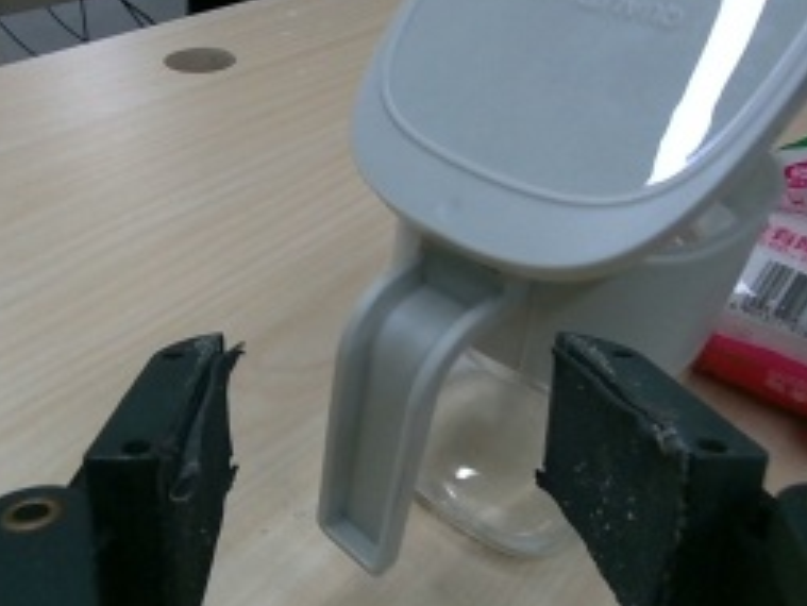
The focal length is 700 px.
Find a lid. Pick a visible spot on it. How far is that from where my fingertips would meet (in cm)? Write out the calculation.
Where the fingertips would meet: at (394, 381), depth ~ 11.4 cm
Lid: at (585, 84), depth ~ 12.6 cm
Ahead = object depth - fingertip depth = 12.6 - 11.4 = 1.2 cm
Right of the fingertips ~ 3.6 cm
Down from the fingertips ~ -5.3 cm
Straight-line distance = sqrt(ahead**2 + right**2 + down**2) = sqrt(1.2**2 + 3.6**2 + (-5.3)**2) = 6.5 cm
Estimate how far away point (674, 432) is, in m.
0.076
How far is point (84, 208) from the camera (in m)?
0.326
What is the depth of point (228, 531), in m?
0.197
